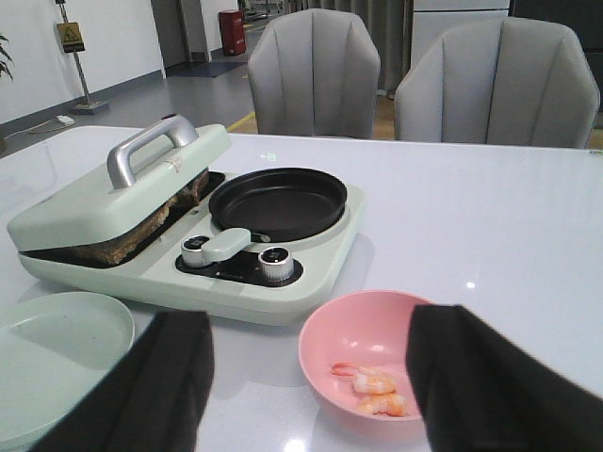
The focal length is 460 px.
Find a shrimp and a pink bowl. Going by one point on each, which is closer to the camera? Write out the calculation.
Shrimp: at (371, 380), depth ≈ 36.5 cm
Pink bowl: at (361, 327), depth ≈ 40.6 cm
Compare the depths: 36.5 < 40.6
Answer: shrimp
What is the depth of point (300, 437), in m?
0.356
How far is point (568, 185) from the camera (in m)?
0.698
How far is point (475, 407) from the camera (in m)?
0.073
